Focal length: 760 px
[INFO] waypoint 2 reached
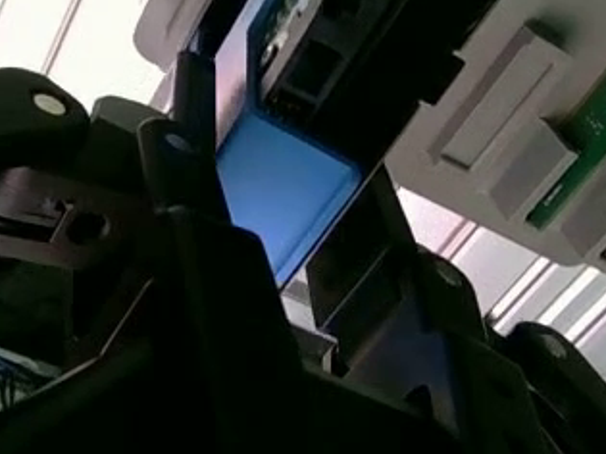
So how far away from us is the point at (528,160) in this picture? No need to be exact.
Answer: ~289 mm
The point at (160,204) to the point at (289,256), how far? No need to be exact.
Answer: ~38 mm
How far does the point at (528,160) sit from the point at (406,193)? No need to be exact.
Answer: ~48 mm
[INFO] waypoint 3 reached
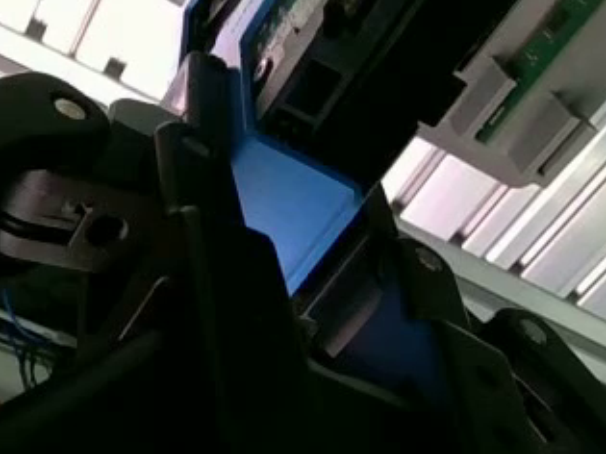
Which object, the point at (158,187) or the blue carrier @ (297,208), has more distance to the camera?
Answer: The blue carrier @ (297,208)
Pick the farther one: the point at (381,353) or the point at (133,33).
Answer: The point at (133,33)
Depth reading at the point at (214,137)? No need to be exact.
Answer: ~128 mm
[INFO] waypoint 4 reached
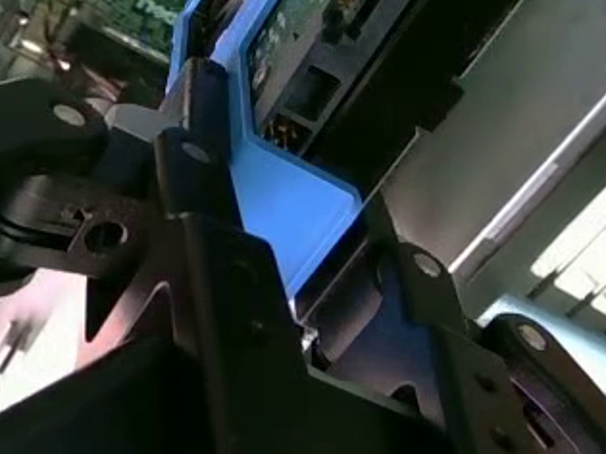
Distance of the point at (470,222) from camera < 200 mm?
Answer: No
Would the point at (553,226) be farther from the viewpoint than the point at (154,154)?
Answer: Yes
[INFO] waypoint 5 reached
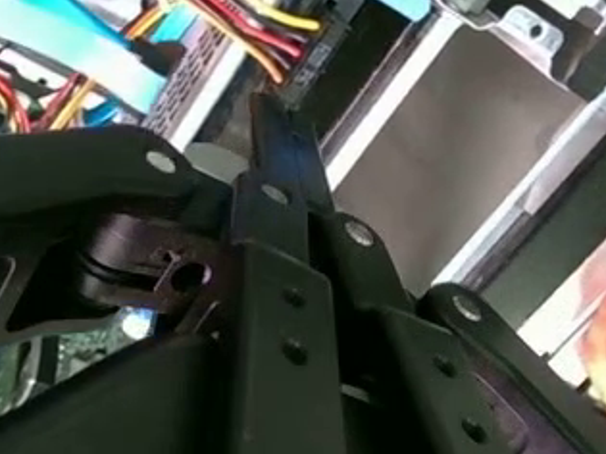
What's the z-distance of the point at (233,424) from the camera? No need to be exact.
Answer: ~71 mm
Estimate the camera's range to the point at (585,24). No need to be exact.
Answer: ~182 mm
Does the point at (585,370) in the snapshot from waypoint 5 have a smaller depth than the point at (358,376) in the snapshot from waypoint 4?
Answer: No
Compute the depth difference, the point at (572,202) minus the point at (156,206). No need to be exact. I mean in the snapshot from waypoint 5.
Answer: ~88 mm
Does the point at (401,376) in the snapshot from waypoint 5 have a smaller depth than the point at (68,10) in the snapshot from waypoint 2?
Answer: Yes
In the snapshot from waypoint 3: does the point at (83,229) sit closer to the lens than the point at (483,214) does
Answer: Yes
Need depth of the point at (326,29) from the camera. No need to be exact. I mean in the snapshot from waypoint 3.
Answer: ~124 mm
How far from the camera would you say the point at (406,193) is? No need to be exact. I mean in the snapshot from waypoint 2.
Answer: ~312 mm
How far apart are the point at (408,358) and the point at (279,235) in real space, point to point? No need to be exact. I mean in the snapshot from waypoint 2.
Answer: ~32 mm
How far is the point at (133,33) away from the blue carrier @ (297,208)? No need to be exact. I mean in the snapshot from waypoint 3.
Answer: ~233 mm
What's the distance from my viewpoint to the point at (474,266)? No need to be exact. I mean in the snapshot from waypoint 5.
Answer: ~211 mm
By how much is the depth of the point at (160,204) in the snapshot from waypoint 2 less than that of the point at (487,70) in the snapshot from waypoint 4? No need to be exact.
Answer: 358 mm
